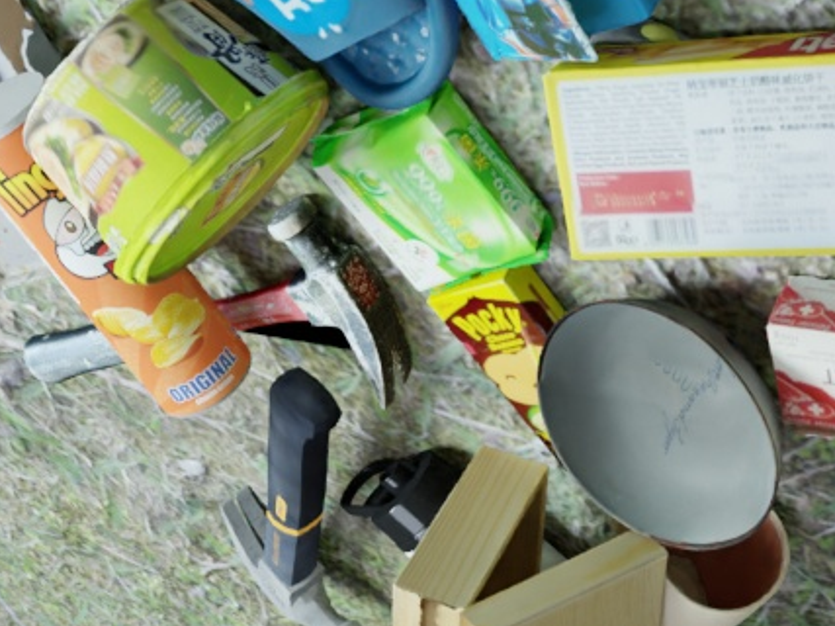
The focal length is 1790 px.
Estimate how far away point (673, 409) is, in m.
0.934
